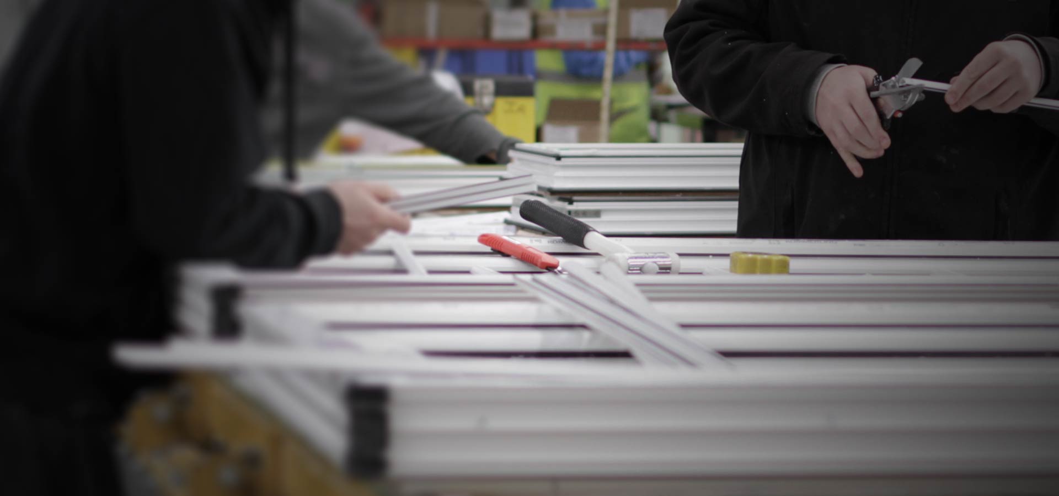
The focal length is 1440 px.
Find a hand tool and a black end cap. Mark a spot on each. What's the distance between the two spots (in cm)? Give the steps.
Hand tool: at (597, 241), depth ≈ 201.9 cm
Black end cap: at (368, 430), depth ≈ 136.4 cm
Difference in the image plane ≈ 31.0 cm
Depth difference = 201.9 − 136.4 = 65.5 cm
Distance = √(difference in the image plane² + depth difference²) = √(31.0² + 65.5²) = 72.5 cm
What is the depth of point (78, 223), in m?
1.400
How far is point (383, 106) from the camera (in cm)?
141.0
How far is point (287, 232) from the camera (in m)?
1.396
